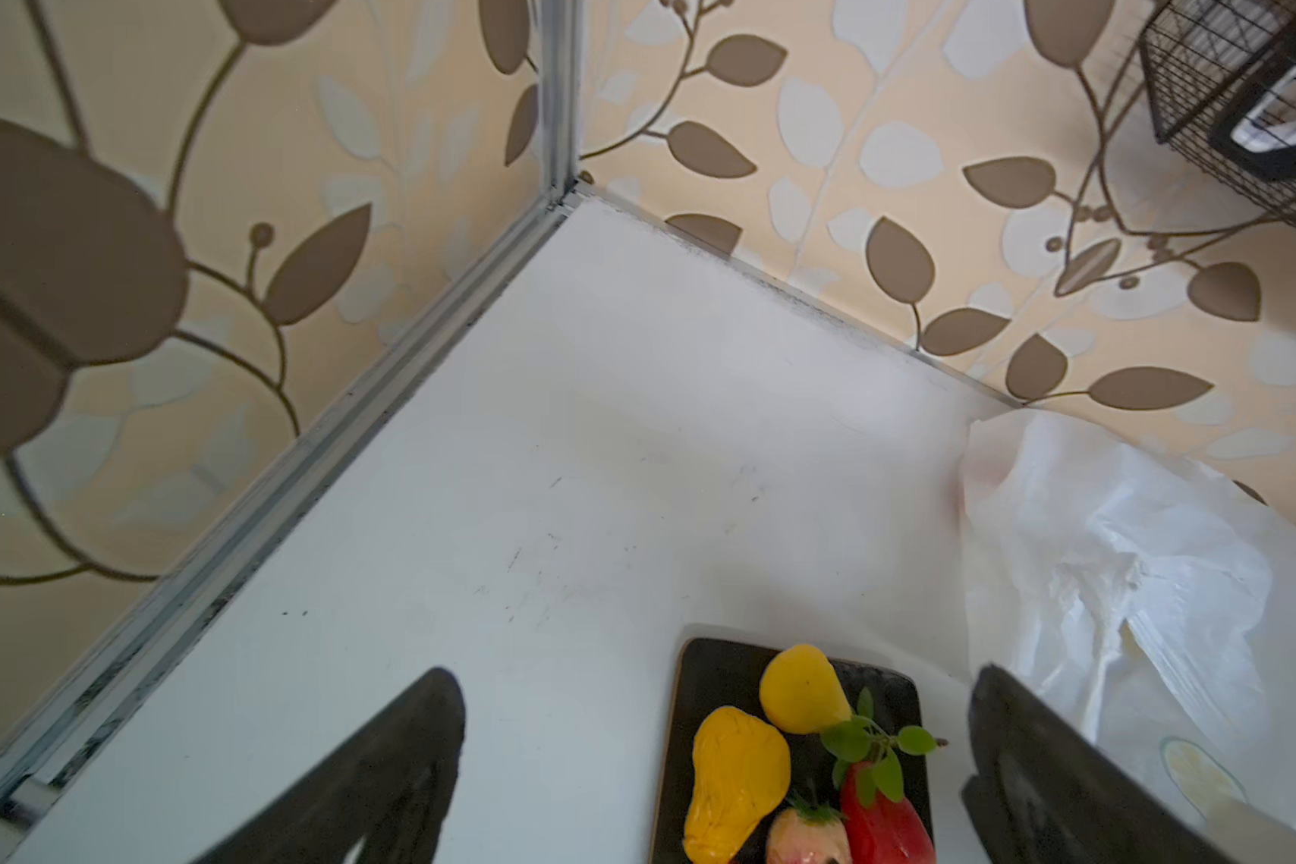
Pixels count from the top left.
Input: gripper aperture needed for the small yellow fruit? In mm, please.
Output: 56 millimetres
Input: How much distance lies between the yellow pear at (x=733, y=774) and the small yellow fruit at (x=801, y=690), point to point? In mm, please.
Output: 67 millimetres
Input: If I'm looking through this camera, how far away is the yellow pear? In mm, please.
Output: 321 millimetres
